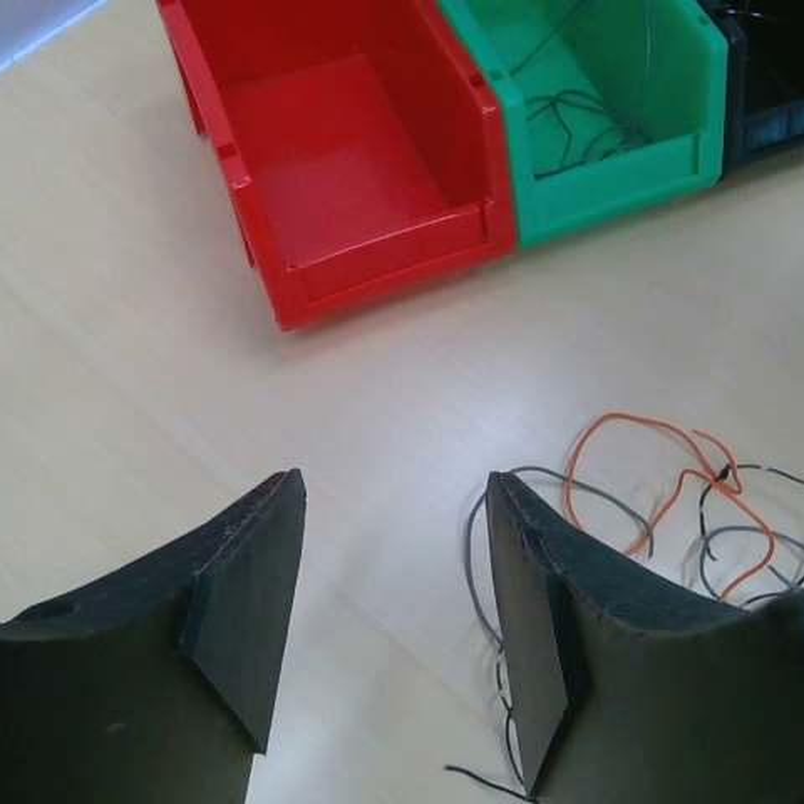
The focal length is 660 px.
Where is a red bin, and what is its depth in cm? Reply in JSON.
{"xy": [350, 116], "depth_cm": 36.7}
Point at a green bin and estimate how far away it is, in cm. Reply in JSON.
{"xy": [610, 87], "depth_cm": 37.9}
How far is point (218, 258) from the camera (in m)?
0.332
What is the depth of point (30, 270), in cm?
32.0
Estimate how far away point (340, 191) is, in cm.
34.9
